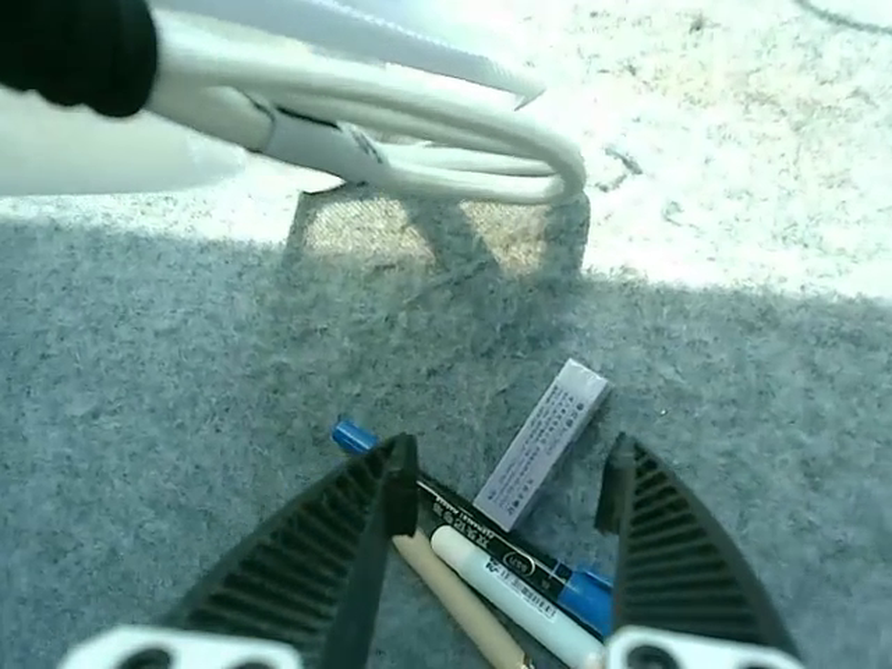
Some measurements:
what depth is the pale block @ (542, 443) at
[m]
0.212 m
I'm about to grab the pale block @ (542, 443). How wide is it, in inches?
0.7 in
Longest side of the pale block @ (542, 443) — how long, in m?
0.061 m
